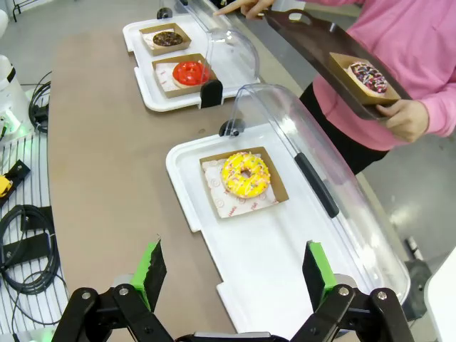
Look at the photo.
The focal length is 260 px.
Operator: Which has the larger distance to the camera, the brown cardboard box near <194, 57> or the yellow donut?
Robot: brown cardboard box
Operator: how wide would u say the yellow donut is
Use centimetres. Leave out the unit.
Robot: 9.3
